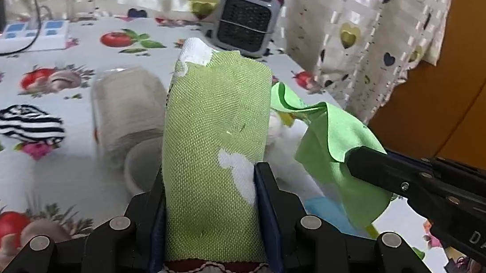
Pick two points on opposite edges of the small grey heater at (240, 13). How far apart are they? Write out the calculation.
Real size: about 12.1 cm
Edges: (217, 6), (276, 24)
Size in pixels = sqrt((276 - 217)^2 + (24 - 6)^2) = 62 px
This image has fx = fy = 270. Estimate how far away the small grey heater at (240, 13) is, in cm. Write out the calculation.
Depth = focal length * real size / size in pixels = 270 * 12.1 / 62 = 52.7 cm
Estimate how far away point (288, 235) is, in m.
0.073
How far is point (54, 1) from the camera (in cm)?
49.9
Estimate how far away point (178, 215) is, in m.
0.086
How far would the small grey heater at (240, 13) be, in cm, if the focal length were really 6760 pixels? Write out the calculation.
Depth = focal length * real size / size in pixels = 6760 * 12.1 / 62 = 1319.3 cm
